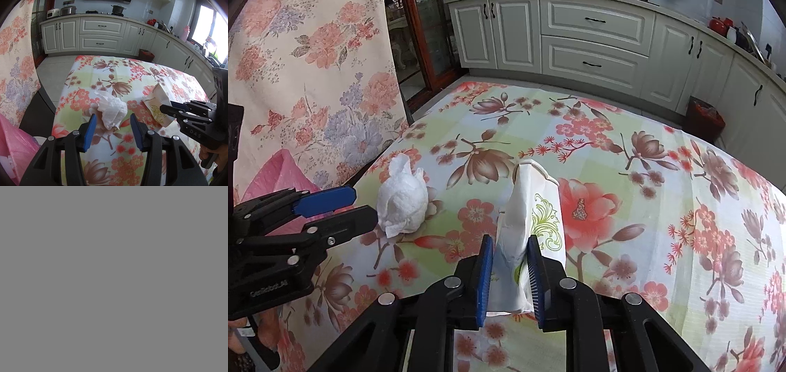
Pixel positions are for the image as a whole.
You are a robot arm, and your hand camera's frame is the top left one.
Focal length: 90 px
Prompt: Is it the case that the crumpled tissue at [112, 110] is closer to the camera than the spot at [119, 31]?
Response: yes

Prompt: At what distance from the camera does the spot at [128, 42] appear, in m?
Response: 1.339 meters

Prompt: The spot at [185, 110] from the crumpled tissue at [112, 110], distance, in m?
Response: 0.149 meters

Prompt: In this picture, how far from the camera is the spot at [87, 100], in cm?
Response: 19.2 centimeters

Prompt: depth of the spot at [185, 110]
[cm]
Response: 13.2 centimeters

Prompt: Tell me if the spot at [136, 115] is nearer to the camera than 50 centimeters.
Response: yes

